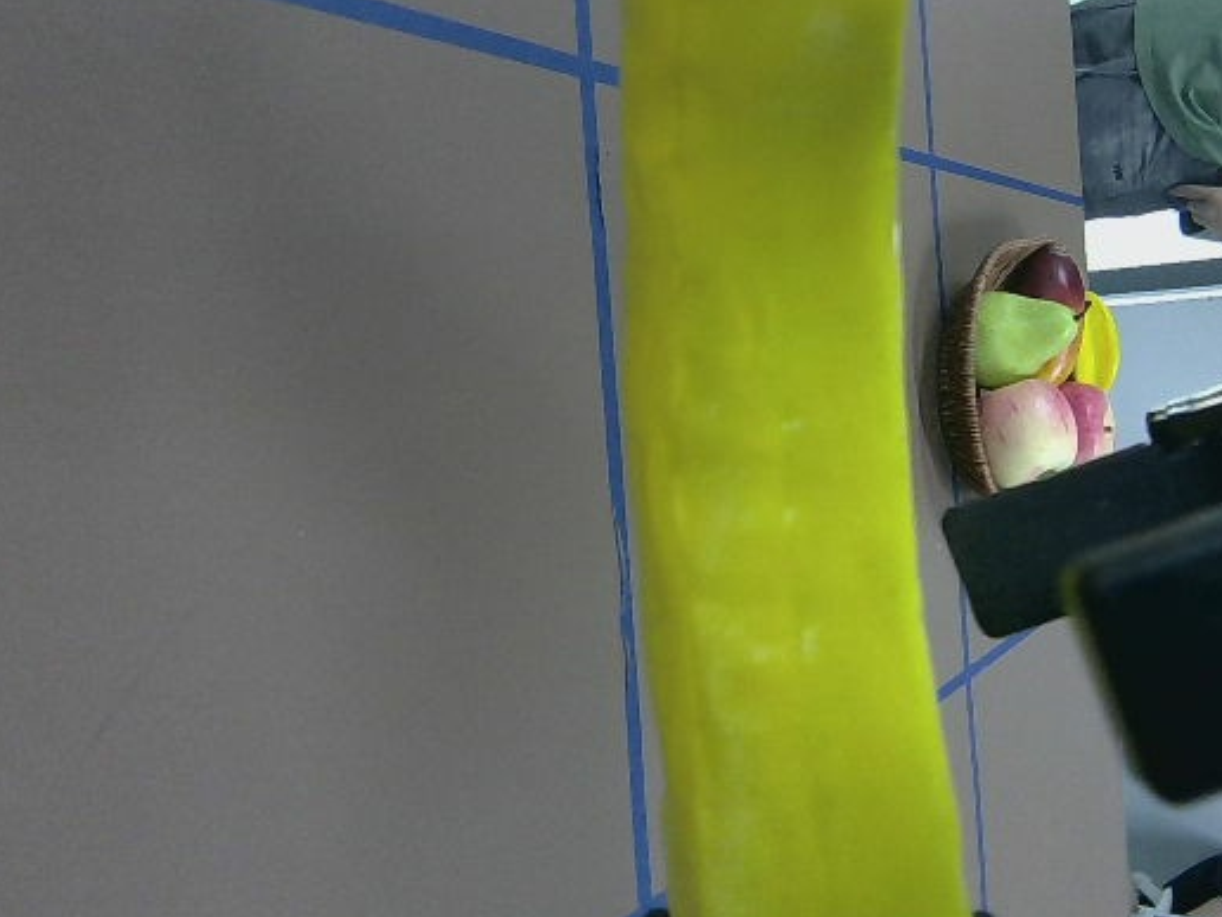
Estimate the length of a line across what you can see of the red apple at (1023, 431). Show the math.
Physical span ~ 7.0 cm
Edge pixels: (983, 444), (1073, 417)
Span in pixels = sqrt((1073 - 983)**2 + (444 - 417)**2) = 94 px
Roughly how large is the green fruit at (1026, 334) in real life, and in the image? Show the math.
Physical span ~ 6.0 cm
Edge pixels: (1026, 297), (1026, 377)
Span in pixels = 377 - 297 = 80 px
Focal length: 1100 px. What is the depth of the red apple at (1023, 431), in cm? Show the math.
Distance = focal length * physical span / span in pixels = 1100 * 7.0 / 94 = 81.9 cm
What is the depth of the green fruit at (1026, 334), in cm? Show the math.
Distance = focal length * physical span / span in pixels = 1100 * 6.0 / 80 = 82.5 cm
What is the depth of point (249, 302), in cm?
36.6
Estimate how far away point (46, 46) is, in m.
0.317
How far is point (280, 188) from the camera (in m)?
0.379
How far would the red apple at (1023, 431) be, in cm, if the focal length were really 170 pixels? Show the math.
Distance = focal length * physical span / span in pixels = 170 * 7.0 / 94 = 12.7 cm
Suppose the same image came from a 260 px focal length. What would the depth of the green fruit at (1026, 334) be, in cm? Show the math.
Distance = focal length * physical span / span in pixels = 260 * 6.0 / 80 = 19.5 cm
